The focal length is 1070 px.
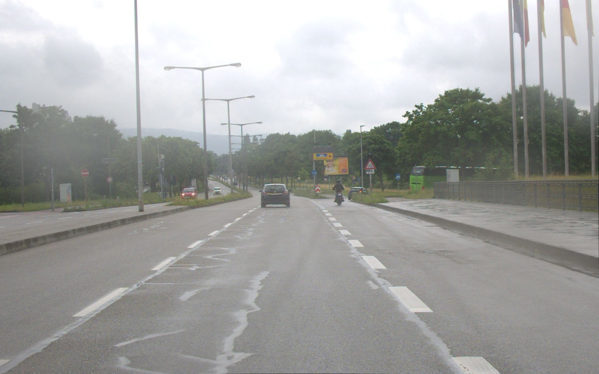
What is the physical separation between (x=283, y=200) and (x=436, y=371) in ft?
179

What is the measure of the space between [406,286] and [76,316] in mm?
4864

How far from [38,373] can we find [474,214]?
2797 cm

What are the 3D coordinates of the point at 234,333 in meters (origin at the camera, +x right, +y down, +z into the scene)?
(-0.60, 1.43, 10.22)

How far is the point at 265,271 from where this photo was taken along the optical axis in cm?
1680

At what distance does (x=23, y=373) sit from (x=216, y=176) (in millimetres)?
70549

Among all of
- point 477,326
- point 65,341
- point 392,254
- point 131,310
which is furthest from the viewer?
point 392,254

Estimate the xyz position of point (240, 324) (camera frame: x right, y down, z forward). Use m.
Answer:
(-0.57, 1.40, 10.64)

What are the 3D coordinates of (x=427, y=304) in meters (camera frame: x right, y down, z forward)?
(1.48, 1.38, 12.18)

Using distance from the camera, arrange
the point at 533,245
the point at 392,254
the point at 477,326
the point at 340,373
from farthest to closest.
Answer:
the point at 533,245 > the point at 392,254 > the point at 477,326 > the point at 340,373

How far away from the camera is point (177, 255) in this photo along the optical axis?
66.8ft

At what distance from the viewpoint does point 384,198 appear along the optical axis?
66.7m

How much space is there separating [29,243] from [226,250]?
173 inches

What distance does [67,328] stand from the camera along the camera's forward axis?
10.6m

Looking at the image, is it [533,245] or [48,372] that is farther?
[533,245]

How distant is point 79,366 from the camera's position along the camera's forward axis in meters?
8.18

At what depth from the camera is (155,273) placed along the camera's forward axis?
54.4 ft

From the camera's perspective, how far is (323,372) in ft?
26.0

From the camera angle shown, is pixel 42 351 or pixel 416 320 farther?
pixel 416 320

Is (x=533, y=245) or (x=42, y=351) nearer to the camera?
(x=42, y=351)

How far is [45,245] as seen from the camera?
23075 mm

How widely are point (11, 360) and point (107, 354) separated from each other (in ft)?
2.60

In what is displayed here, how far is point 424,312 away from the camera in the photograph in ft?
38.2
